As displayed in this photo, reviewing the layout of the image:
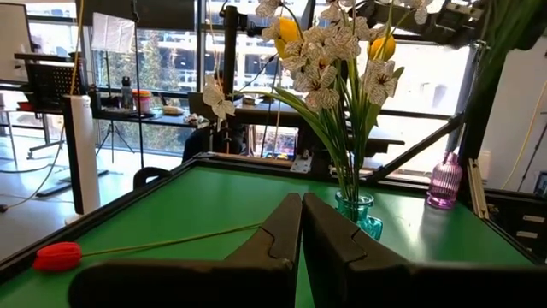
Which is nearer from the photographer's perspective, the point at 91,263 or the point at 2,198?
the point at 91,263

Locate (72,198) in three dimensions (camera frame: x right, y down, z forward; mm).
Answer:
(-1768, 355, 2377)

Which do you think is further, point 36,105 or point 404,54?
point 404,54

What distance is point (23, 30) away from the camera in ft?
10.225

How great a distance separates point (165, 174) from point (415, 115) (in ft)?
10.543

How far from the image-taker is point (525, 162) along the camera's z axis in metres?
2.896

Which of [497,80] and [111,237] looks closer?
[111,237]

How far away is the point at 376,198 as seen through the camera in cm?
67.0

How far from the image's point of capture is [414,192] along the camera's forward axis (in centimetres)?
72.3

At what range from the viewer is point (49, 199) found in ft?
7.586

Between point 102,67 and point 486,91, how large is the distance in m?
3.828

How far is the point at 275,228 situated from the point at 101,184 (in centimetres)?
315.9

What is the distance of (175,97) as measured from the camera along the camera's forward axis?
3491 mm

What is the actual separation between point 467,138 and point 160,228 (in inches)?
28.01

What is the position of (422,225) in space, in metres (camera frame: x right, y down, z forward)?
(0.296, 0.138, 0.554)

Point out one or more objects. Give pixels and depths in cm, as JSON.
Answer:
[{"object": "small purple vase", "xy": [444, 179], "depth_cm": 63.9}]

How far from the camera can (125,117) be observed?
2.045 meters

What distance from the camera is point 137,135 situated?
3451 mm
